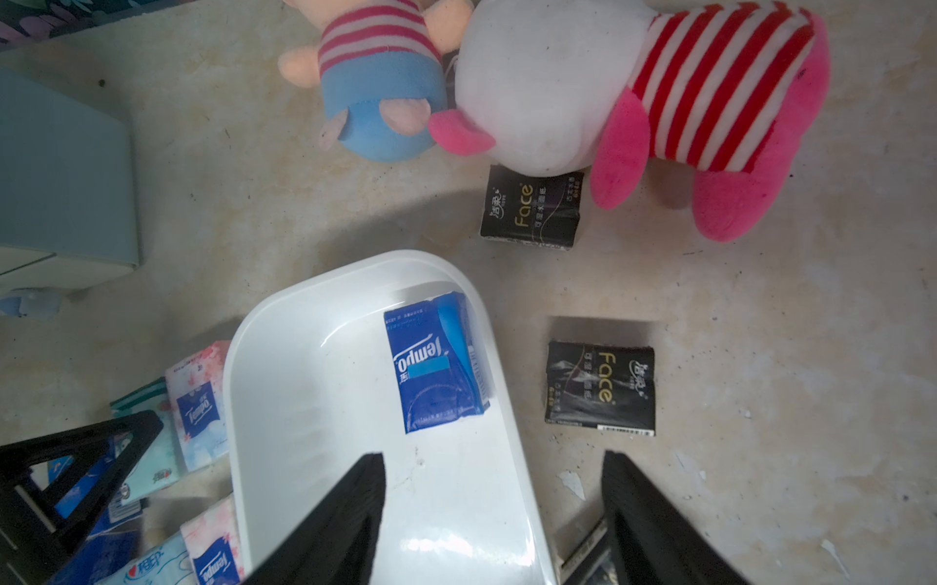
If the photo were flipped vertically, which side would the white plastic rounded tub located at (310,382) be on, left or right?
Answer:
left
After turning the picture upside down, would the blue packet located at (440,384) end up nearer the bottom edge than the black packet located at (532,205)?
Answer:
no
